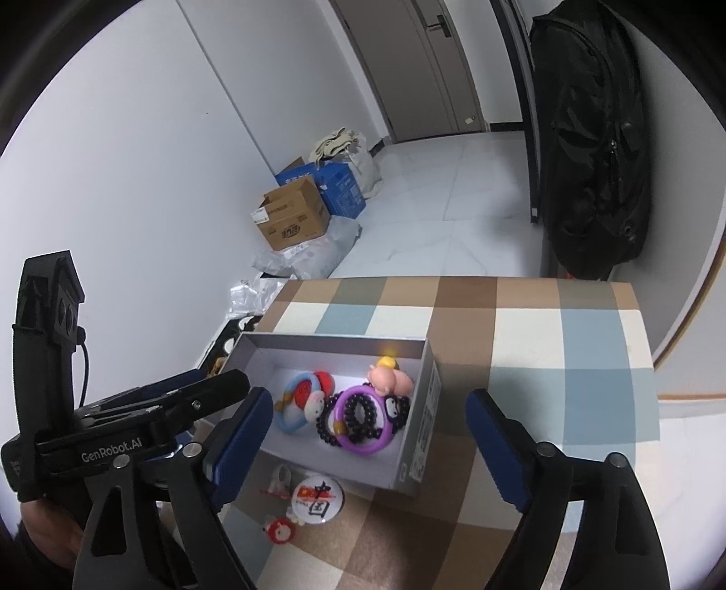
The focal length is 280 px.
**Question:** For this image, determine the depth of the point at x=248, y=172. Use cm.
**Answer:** Depth: 106.2 cm.

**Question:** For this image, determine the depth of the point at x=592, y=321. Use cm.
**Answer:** Depth: 19.0 cm.

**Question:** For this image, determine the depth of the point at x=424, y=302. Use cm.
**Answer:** Depth: 28.3 cm.

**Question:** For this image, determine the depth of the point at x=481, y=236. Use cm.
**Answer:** Depth: 96.7 cm.

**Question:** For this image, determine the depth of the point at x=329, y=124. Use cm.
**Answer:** Depth: 151.5 cm.

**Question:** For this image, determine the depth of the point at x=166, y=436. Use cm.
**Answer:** Depth: 8.2 cm.

